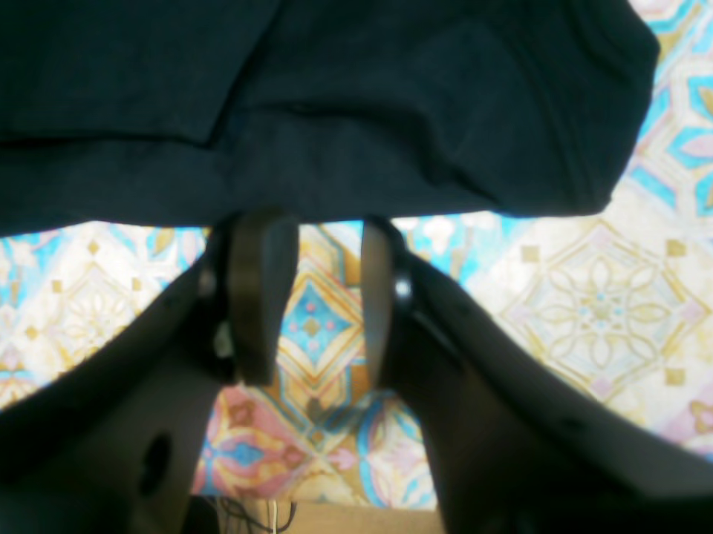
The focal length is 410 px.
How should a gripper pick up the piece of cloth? Pinch an edge and lift gently.
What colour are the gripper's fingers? The gripper's fingers are black.
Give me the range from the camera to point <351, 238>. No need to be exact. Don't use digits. Eight inches
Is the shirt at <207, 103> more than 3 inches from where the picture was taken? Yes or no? Yes
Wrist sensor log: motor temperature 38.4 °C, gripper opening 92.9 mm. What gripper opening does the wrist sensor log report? The log reports a gripper opening of 92.9 mm.
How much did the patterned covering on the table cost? Can't tell from the photo.
